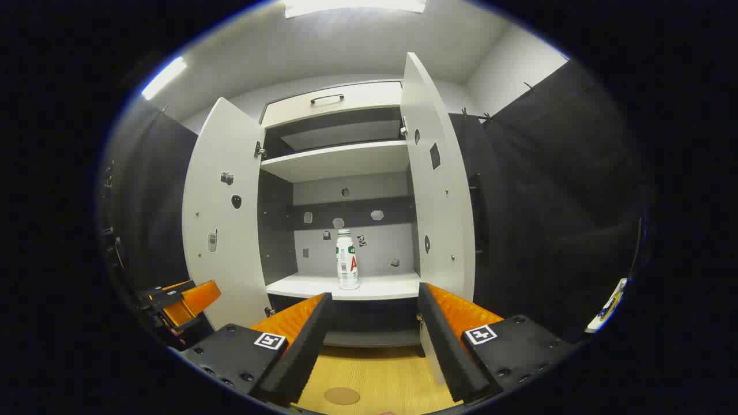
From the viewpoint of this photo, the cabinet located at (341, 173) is 75.4 cm away.
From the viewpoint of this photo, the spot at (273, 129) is 55.5 cm away.
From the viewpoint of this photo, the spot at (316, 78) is 157.9 cm away.
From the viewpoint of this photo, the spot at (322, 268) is 81.7 cm away.
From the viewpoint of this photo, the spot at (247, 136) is 42.9 cm away.
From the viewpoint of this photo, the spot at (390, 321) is 62.1 cm away.
